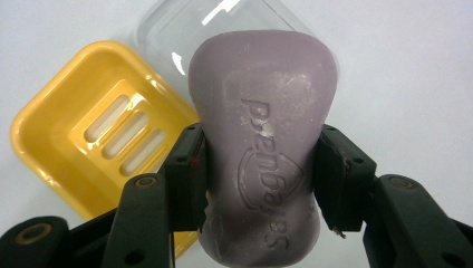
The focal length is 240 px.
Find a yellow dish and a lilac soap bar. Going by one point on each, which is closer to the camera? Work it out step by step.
Yellow dish: at (97, 127), depth ~ 17.0 cm
Lilac soap bar: at (263, 72), depth ~ 6.9 cm
Compare the depths: 6.9 < 17.0
Closer: lilac soap bar
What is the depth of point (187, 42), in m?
0.18
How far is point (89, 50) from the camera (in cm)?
14.2
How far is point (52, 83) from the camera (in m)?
0.14
